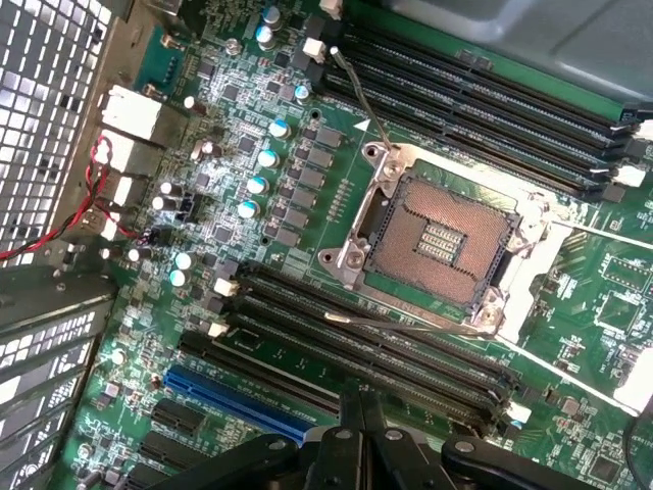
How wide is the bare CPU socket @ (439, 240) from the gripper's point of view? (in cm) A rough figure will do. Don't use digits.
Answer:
six centimetres
